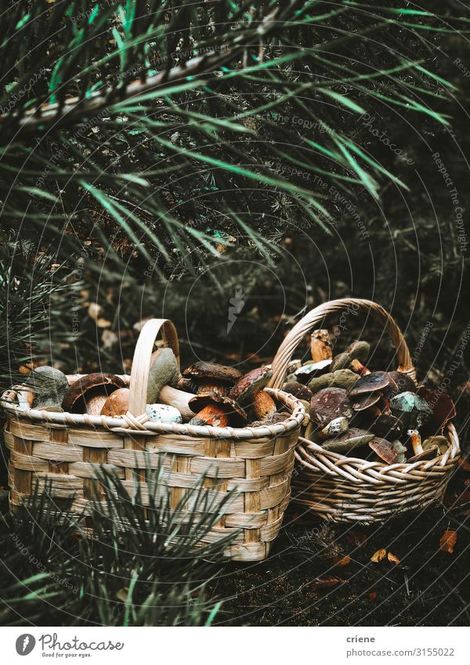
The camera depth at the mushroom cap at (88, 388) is 126 centimetres.
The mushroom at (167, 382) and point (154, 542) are 34 centimetres apart.
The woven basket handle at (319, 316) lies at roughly 139 centimetres from the camera.
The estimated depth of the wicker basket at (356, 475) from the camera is 122 centimetres.
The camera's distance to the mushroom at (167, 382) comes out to 129 centimetres.
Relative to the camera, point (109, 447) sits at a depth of 116 centimetres.
